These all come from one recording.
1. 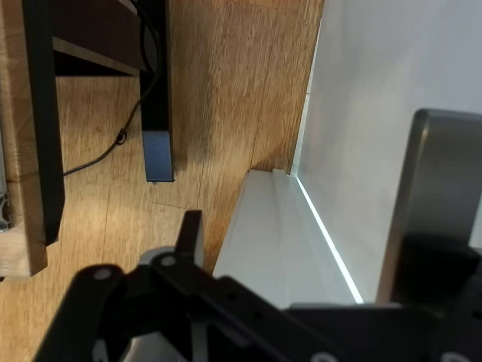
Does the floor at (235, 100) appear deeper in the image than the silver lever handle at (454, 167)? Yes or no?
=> yes
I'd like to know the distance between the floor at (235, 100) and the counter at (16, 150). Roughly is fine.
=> 31 in
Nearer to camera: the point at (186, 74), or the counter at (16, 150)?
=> the counter at (16, 150)
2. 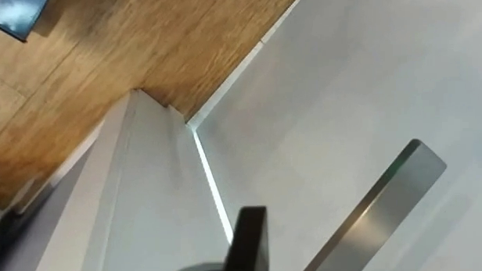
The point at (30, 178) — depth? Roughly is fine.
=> 50 in
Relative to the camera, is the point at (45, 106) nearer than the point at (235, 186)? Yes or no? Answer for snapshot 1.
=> yes
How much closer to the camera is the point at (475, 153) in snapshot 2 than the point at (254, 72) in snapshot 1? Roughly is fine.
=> 27 in
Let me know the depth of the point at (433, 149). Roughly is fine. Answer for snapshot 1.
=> 5 in
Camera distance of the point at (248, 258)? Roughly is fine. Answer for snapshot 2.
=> 5 in
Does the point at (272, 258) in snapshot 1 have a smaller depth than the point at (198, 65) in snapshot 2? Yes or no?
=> yes
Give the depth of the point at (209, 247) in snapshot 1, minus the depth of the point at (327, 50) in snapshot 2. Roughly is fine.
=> 14 in
